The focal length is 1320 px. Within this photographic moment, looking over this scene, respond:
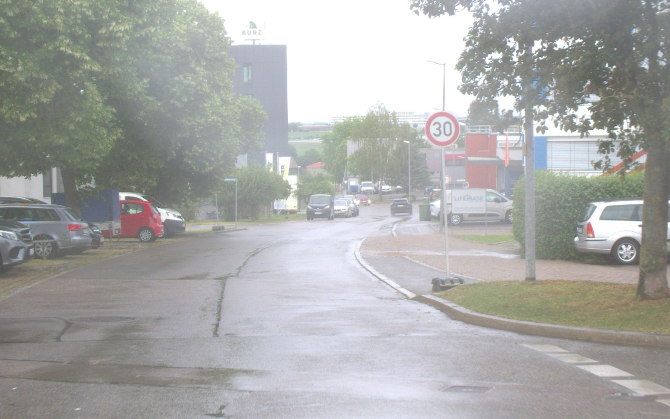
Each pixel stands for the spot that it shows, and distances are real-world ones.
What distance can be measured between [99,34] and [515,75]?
11.6 meters

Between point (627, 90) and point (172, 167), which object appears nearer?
point (627, 90)

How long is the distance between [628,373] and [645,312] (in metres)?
4.61

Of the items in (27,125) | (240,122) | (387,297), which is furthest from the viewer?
(240,122)

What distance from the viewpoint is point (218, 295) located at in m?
21.7

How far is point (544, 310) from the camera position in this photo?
1646 centimetres

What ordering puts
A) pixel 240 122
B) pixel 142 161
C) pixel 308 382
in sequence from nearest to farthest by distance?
pixel 308 382 → pixel 142 161 → pixel 240 122

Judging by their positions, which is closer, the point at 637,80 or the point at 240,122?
the point at 637,80

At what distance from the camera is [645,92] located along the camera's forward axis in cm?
1516

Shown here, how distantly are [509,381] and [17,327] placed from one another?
7.48 meters

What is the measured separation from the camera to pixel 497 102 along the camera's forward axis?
17810 mm

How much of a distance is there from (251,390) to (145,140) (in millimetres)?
34375

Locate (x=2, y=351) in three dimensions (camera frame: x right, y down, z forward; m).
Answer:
(-3.32, 1.41, 13.16)

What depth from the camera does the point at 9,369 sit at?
1164 centimetres

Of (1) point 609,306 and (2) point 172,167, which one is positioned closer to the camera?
(1) point 609,306

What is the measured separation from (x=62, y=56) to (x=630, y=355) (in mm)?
16655

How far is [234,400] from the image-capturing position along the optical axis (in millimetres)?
9544

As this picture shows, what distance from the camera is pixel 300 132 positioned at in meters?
22.1

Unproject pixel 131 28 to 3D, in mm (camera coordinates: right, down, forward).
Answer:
(-4144, -3661, 26840)

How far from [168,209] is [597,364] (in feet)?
136

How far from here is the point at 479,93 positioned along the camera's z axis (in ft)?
59.7

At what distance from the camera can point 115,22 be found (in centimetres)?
2707

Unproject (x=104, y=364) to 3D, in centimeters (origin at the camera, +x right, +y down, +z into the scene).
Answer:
(-209, 139, 1196)
